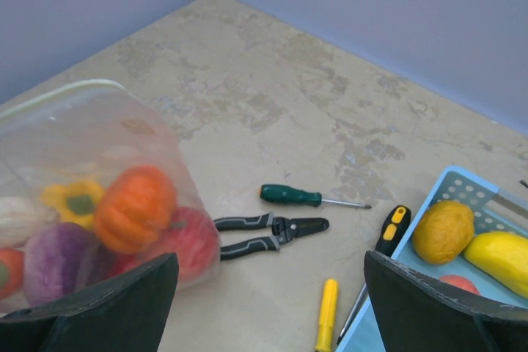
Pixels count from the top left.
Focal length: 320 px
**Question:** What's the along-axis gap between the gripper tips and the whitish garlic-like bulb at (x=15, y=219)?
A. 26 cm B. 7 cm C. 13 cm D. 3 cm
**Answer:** B

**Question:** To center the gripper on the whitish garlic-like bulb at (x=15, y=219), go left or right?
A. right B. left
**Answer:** B

